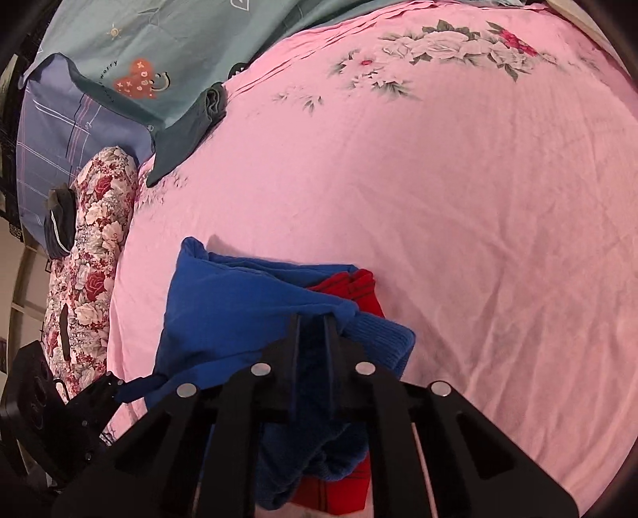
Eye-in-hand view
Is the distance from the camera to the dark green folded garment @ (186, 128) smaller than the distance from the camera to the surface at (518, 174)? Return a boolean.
false
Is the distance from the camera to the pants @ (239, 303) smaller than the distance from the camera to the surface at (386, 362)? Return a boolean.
false
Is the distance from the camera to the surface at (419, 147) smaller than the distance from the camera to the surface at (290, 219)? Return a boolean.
true
